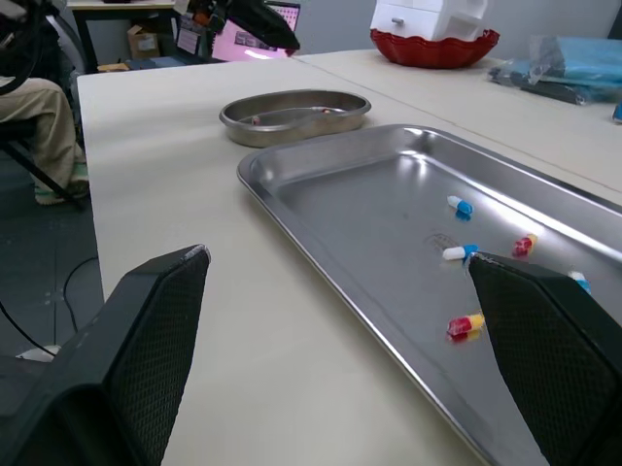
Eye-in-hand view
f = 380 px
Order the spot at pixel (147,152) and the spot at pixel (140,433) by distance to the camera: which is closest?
spot at pixel (140,433)

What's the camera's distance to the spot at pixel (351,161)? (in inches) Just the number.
14

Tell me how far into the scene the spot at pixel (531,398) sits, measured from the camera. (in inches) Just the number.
3

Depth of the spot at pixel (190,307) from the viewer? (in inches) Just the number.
3

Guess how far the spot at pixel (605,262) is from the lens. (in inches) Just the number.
10

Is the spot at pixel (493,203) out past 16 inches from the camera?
no

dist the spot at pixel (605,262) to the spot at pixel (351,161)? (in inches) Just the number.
8

